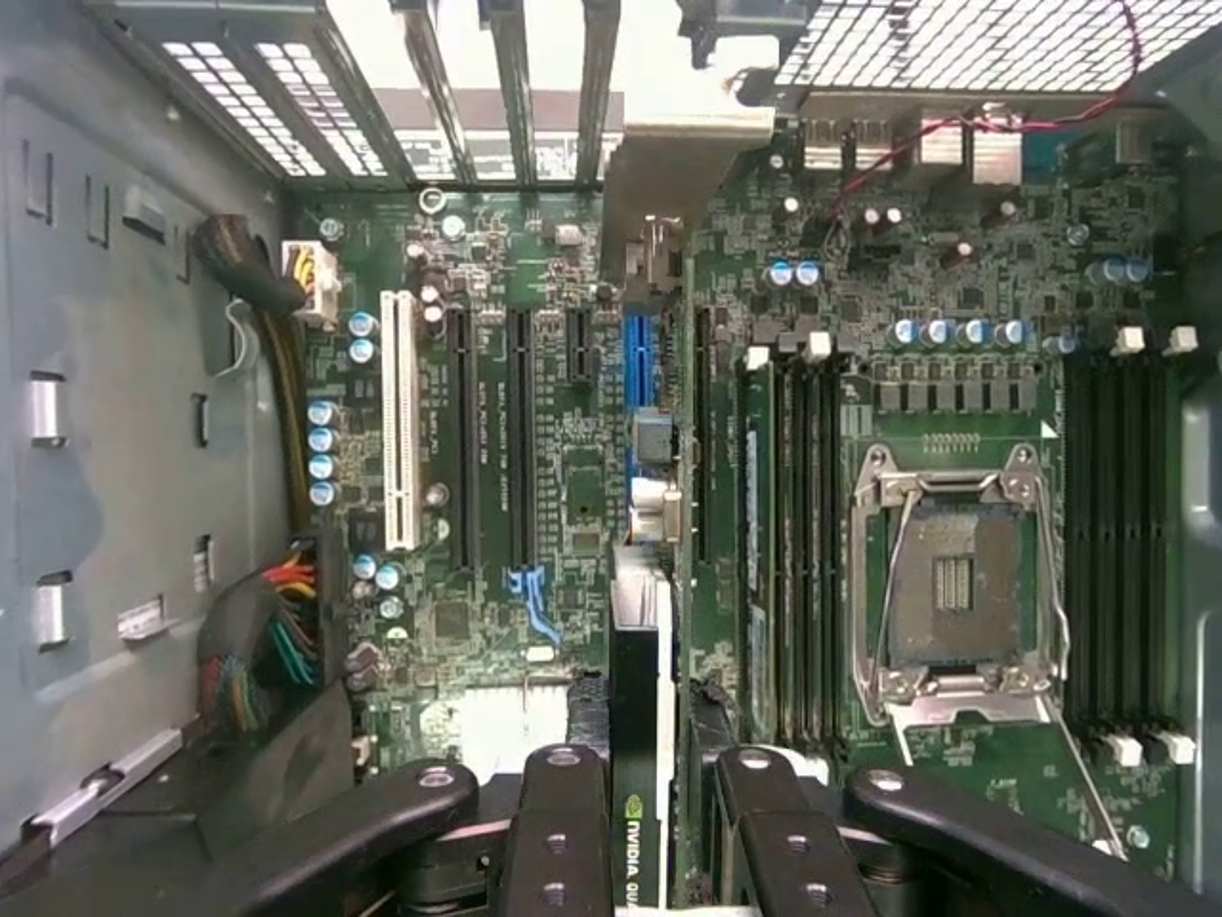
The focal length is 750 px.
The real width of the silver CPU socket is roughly 79 mm.
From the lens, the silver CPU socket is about 274 mm away.
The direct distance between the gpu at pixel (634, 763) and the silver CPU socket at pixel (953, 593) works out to 190 mm.
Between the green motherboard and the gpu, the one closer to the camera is the gpu.
